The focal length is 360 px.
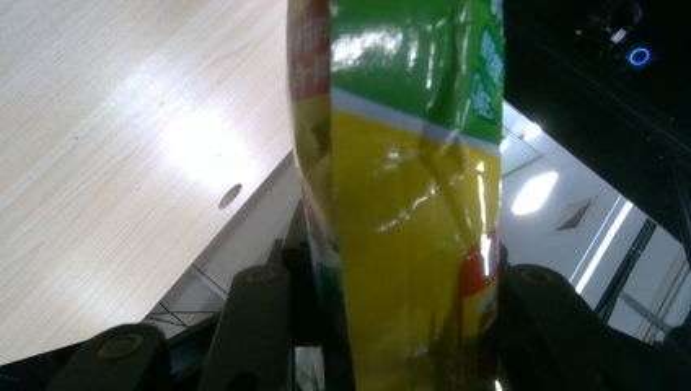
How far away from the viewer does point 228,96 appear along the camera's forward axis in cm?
36.3

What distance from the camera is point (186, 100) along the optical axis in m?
0.306

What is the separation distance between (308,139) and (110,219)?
348 mm

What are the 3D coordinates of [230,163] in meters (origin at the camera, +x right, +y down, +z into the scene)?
(-0.157, -0.043, 0.486)

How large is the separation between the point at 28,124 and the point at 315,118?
0.224 metres

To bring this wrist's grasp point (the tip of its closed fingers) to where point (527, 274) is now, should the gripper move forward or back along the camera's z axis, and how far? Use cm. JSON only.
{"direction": "back", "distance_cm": 3.9}

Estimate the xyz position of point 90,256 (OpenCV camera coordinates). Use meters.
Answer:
(-0.252, 0.061, 0.348)

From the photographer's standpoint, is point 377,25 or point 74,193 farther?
point 74,193

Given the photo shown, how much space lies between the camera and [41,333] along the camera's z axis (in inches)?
14.65

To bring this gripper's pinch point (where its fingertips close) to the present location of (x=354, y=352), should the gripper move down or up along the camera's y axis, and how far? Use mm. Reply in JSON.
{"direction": "down", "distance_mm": 22}

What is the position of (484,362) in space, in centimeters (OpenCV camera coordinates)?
(2.7, 3.3, 6.9)

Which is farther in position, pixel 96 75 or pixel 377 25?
pixel 96 75

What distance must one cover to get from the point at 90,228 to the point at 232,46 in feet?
0.681

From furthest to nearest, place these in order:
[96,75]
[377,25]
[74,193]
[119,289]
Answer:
[119,289] > [74,193] > [96,75] > [377,25]

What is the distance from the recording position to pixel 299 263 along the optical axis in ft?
0.268

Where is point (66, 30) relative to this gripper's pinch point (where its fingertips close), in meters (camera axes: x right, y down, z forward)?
(-0.152, -0.092, 0.068)

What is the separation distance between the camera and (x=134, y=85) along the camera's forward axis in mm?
245

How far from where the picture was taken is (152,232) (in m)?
0.429

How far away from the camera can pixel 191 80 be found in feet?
0.966

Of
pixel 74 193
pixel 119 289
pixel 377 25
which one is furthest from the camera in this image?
pixel 119 289

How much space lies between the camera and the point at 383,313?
64 millimetres

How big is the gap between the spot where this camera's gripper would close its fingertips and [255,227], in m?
1.643

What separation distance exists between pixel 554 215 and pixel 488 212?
336.1cm

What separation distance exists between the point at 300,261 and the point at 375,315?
0.024 metres

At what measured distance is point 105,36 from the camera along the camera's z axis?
0.201m

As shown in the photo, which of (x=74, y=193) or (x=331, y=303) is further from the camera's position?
(x=74, y=193)

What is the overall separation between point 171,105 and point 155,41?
0.068 metres
